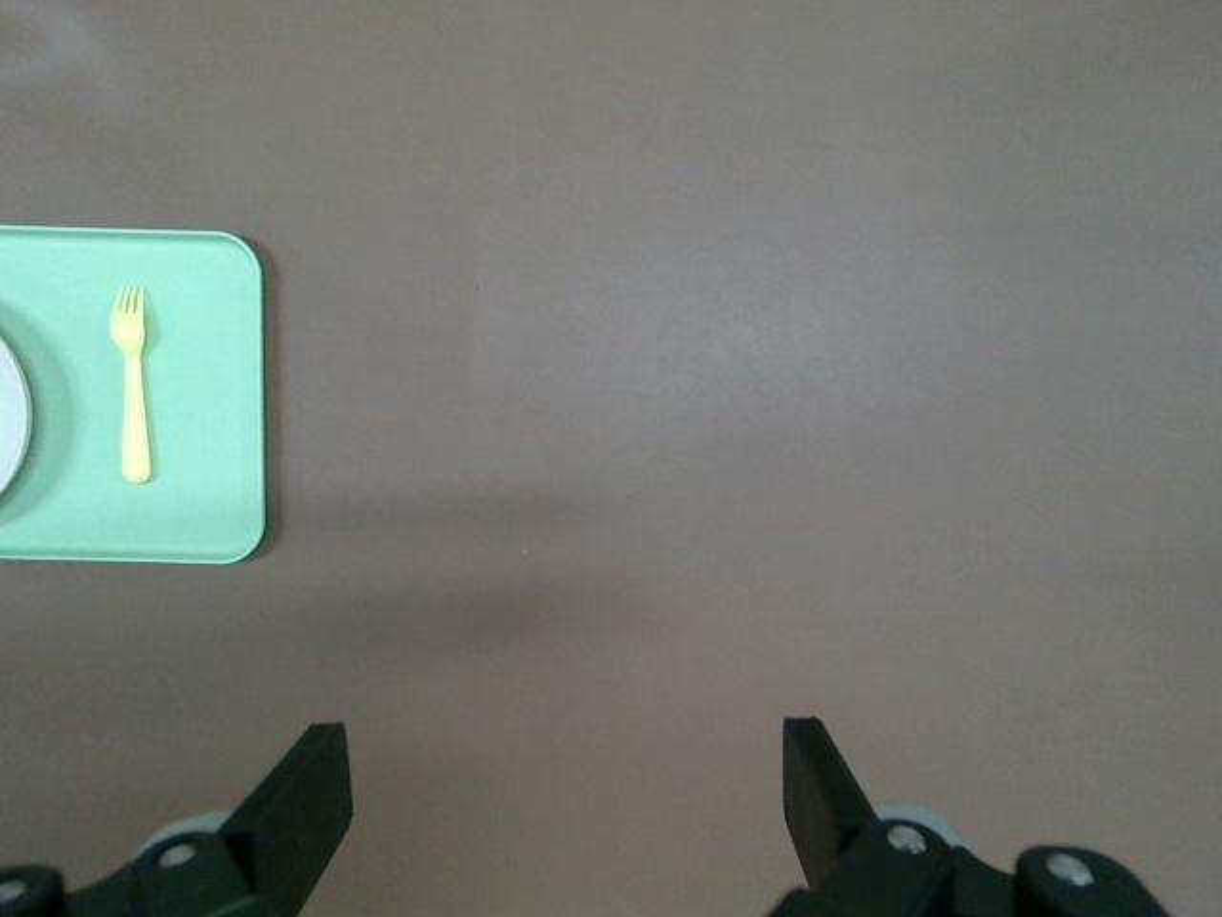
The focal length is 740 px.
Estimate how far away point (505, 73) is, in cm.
57.6
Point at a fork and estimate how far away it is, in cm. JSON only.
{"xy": [128, 304], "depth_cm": 58.6}
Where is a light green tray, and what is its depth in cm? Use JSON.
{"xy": [69, 507], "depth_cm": 60.0}
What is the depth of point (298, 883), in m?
0.124
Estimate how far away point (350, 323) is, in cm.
59.3
